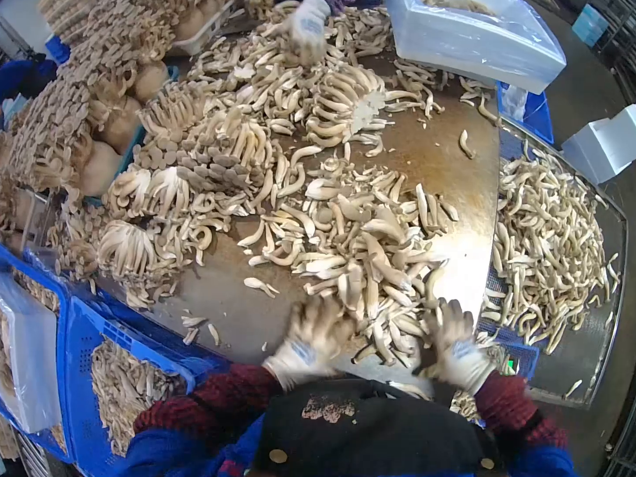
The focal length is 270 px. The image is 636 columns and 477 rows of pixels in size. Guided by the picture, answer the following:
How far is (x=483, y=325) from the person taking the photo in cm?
56.6

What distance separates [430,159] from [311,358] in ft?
1.543

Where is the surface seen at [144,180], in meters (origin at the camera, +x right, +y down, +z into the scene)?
(-0.357, -0.123, 0.467)

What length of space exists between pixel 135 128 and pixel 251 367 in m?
0.626

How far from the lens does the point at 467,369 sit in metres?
0.354

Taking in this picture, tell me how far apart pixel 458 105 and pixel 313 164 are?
0.424 m

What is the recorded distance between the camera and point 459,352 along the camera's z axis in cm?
37.9

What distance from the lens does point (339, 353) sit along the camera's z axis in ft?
1.513

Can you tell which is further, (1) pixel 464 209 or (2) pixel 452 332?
(1) pixel 464 209

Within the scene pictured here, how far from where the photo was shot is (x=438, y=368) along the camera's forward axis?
1.305 ft

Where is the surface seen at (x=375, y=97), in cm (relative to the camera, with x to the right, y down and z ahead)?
(11.6, -29.3, 49.6)

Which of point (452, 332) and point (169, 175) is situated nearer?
point (452, 332)

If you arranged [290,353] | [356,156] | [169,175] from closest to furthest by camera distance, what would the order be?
[290,353] < [169,175] < [356,156]

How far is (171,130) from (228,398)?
52.2cm

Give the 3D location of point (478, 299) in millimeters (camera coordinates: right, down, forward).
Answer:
(325, 119, 466)

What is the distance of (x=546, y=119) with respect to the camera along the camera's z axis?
4.277 ft

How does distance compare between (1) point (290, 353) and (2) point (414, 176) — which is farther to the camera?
(2) point (414, 176)

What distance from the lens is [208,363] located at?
45.8 cm

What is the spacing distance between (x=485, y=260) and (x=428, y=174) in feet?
0.715

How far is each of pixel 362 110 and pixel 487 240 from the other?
1.234 ft

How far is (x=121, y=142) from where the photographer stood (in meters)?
0.520

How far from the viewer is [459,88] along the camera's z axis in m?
0.589

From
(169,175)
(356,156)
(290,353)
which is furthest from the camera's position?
(356,156)
